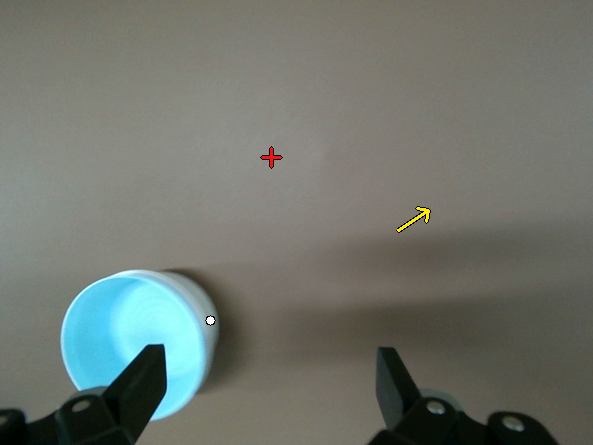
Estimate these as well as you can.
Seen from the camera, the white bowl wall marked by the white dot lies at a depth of 12 inches.
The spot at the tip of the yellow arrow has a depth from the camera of 12 inches.
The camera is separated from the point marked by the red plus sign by 12 inches.
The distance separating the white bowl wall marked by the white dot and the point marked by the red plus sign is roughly 6 inches.
